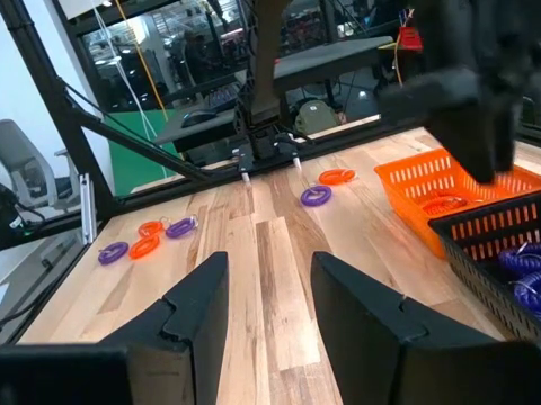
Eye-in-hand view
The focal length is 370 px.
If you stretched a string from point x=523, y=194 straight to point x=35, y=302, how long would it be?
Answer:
It's about 593mm.
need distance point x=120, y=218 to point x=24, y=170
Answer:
2088mm or so.
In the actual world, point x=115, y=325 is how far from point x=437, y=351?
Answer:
Around 423mm, point to point.
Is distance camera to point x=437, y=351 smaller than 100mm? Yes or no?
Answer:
yes
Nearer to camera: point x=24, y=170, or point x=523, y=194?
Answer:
Point x=523, y=194, it seems.
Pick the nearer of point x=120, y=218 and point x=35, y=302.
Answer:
Point x=35, y=302 is nearer the lens.
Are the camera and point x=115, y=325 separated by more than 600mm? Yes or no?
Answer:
no
